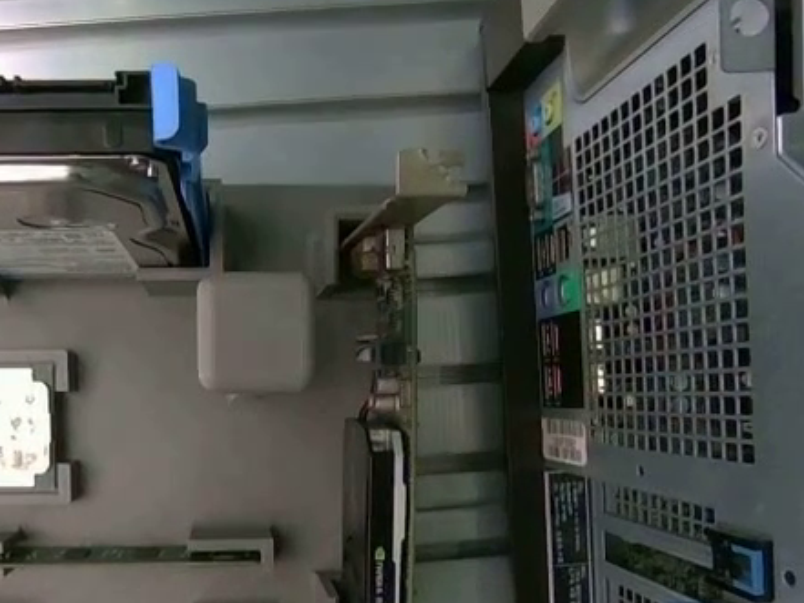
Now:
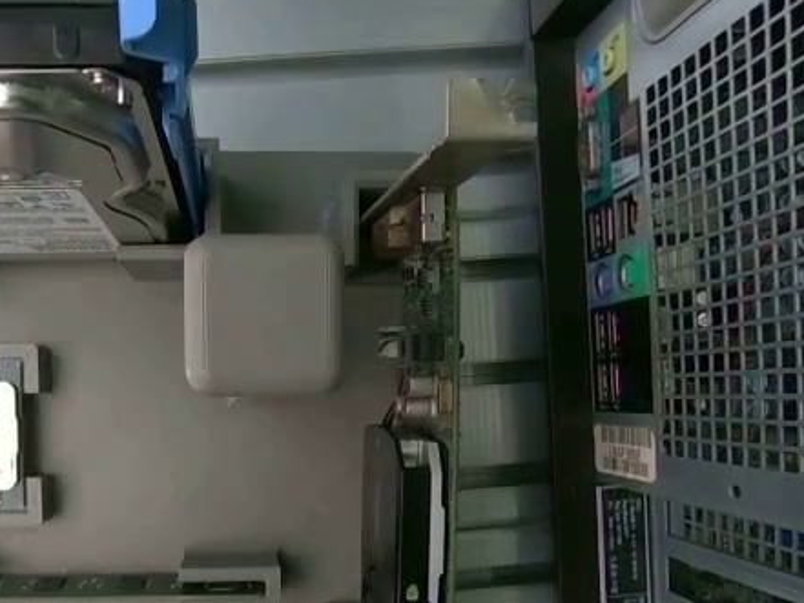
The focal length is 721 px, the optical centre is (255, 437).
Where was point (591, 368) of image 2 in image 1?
[539, 371]
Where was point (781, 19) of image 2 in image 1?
[661, 98]
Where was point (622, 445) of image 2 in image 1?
[562, 435]
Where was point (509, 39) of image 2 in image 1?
[469, 88]
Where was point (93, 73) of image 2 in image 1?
[132, 158]
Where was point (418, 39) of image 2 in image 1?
[392, 88]
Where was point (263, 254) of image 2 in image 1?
[255, 288]
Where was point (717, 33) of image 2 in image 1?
[622, 102]
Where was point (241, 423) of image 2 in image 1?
[240, 417]
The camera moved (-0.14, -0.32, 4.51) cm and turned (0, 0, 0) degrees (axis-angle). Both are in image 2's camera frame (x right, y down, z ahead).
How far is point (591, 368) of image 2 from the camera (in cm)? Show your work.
Same point in image 1: (539, 371)
Lens distortion: small
Corrected for the turn = (539, 371) rotated by (0, 0, 0) degrees = (539, 371)
Shift in x = 539 - 591 = -52 px
Pixels from centre = 539 - 255 = 284 px
Depth = (focal length × move right - pixels from centre × move ahead) / shift = (721 × (-0.14) - 284 × 4.51) / (-52) = (-100.94 - 1280.84) / (-52) = -1381.78 / (-52) = 26.6 cm
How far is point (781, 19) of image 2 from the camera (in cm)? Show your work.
Same point in image 1: (661, 98)
Lens distortion: small
Corrected for the turn = (661, 98) rotated by (0, 0, 0) degrees = (661, 98)
Shift in x = 661 - 781 = -120 px
Pixels from centre = 661 - 255 = 406 px
Depth = (focal length × move right - pixels from centre × move ahead) / shift = (721 × (-0.14) - 406 × 4.51) / (-120) = (-100.94 - 1831.06) / (-120) = -1932 / (-120) = 16.1 cm
